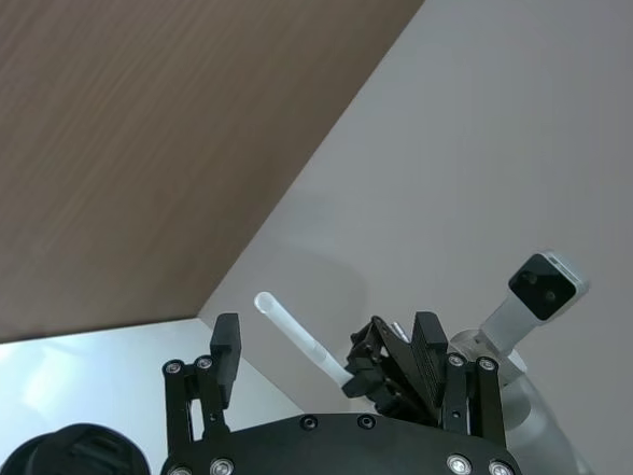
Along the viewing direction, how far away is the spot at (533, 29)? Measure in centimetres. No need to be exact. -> 72 centimetres.
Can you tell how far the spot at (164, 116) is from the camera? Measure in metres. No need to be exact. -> 0.41 metres.
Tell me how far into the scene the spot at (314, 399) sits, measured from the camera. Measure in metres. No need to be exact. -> 0.82 metres.
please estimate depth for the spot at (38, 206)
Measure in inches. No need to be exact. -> 14 inches.
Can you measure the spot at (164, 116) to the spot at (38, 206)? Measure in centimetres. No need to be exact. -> 14 centimetres.
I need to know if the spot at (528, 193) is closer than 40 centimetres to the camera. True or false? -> False.
